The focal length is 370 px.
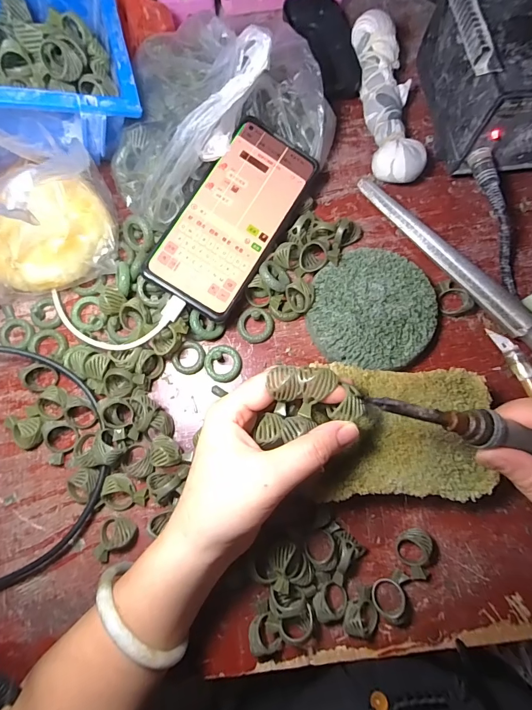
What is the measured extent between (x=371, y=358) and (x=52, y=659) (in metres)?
0.28

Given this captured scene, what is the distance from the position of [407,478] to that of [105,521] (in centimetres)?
22.6

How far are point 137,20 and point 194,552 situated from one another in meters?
0.41

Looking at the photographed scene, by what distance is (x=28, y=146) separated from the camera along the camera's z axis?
0.892 feet

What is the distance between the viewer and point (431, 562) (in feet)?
0.94

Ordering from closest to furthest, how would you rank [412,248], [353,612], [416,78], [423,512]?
[353,612]
[423,512]
[412,248]
[416,78]

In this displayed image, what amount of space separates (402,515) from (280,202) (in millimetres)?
269

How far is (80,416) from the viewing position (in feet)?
1.00

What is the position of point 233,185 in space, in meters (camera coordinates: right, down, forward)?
(-0.027, -0.138, 0.304)

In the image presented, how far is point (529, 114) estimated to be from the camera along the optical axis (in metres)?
0.29

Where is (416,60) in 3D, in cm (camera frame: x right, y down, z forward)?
(15.1, -29.7, 37.7)

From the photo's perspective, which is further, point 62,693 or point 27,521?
point 27,521

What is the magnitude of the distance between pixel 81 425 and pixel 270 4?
454 mm

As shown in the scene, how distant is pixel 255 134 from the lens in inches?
12.25

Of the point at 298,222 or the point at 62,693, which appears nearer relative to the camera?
the point at 62,693

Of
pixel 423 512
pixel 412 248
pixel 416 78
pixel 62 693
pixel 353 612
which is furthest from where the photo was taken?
pixel 416 78

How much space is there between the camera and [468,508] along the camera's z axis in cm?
29.4

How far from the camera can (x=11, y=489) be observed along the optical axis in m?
0.29

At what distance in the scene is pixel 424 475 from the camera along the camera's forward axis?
0.26 m

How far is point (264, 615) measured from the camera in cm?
26.7

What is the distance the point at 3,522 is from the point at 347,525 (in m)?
0.27

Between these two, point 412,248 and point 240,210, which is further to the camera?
point 412,248

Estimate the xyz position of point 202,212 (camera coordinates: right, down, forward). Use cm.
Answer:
(-5.0, -11.3, 29.7)
